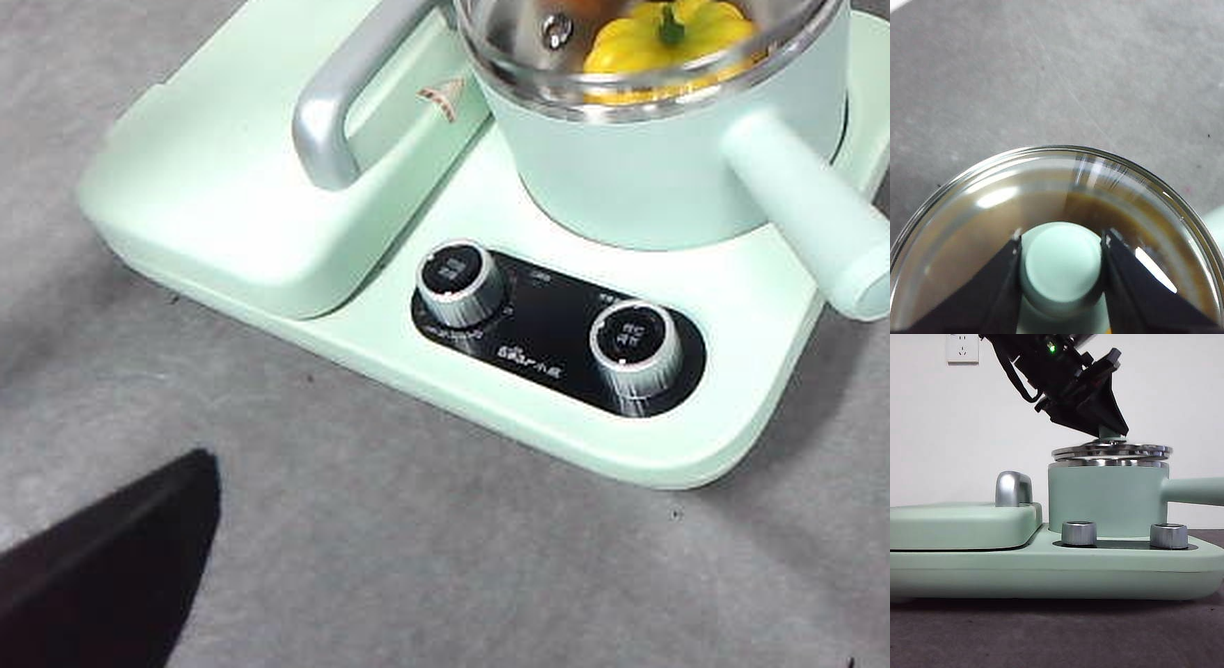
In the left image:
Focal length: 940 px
end effector lateral offset to the pumpkin at 670,36 (centimeters; use signs: + is left)	-4.3
Aim at the pumpkin at 670,36 image vertical direction	up
